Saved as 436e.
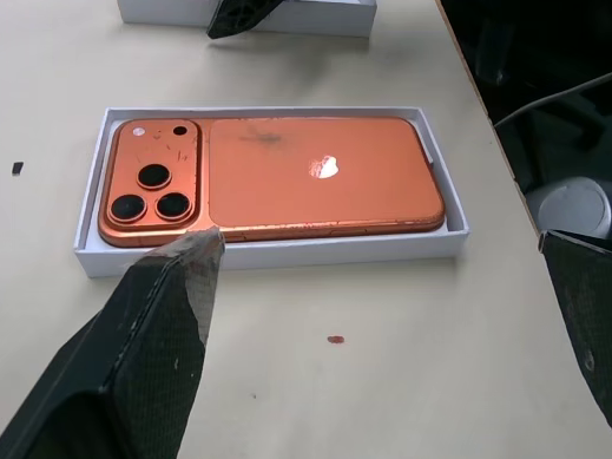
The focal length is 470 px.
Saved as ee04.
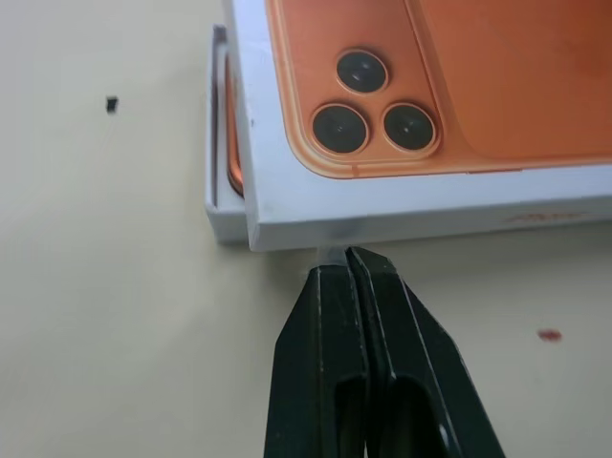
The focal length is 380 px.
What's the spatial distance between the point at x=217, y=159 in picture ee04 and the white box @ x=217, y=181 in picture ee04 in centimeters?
approx. 0.9 centimeters

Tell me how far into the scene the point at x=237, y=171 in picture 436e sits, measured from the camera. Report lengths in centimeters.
approx. 23.2 centimeters

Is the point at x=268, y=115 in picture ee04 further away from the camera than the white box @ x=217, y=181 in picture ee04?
no

